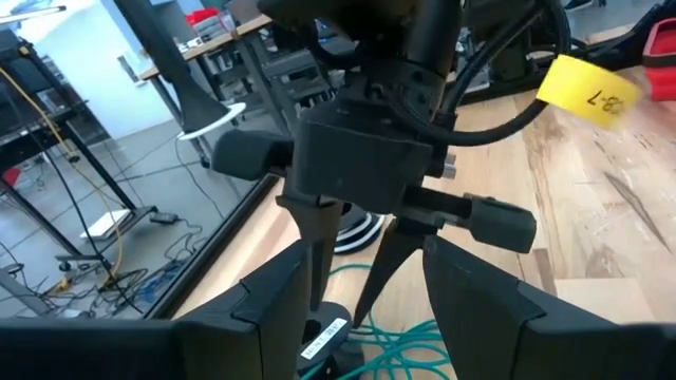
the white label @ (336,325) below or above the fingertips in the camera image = below
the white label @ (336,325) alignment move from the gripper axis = left by 0.013 meters, down by 0.107 meters
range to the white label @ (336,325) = 0.229 meters
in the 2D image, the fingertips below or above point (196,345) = above
